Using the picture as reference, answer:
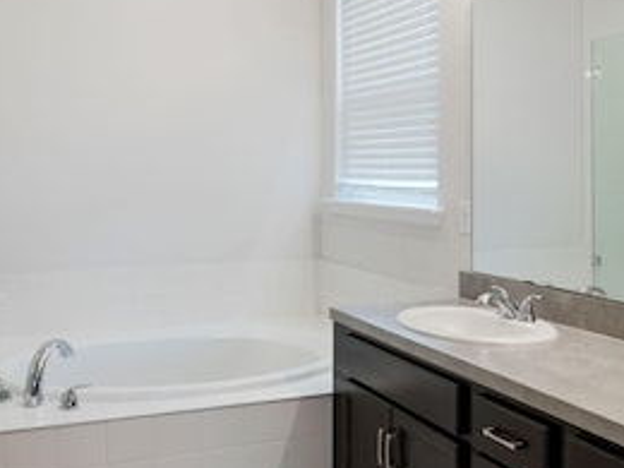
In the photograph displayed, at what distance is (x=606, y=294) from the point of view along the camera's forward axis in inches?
84.8

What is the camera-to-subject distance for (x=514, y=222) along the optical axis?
2487 millimetres

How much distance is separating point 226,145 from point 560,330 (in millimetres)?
1826

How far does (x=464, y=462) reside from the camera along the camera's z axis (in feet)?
6.16

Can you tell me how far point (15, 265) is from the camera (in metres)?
3.15

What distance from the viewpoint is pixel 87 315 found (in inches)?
129

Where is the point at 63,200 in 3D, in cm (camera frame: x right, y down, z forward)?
(-110, -15, 320)

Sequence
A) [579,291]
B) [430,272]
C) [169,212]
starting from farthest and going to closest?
[169,212] > [430,272] > [579,291]

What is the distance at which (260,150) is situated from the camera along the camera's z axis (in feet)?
11.7

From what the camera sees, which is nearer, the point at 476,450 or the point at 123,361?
the point at 476,450

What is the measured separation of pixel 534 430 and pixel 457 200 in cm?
118

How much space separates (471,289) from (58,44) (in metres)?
2.00

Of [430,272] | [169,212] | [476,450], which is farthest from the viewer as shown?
[169,212]

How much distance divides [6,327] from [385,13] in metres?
2.11

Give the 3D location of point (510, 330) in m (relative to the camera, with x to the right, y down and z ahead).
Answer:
(0.57, 0.27, 2.24)

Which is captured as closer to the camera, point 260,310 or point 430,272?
point 430,272

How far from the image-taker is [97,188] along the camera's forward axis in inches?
128

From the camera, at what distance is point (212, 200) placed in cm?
349

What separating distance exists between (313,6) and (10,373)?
217cm

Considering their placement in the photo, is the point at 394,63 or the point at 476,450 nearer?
the point at 476,450

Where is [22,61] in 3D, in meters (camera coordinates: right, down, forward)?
(-1.25, -0.74, 3.06)

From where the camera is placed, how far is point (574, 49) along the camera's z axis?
2.23 metres

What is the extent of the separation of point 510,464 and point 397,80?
178 cm
